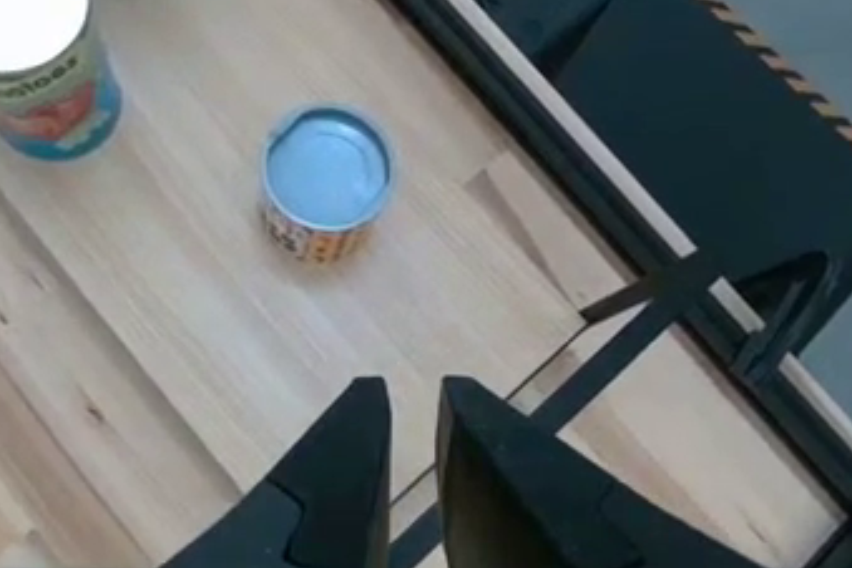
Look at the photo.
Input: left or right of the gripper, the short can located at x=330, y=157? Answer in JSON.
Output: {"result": "left"}
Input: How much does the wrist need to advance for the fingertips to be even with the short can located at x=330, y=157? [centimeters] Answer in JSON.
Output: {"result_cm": 29.5}
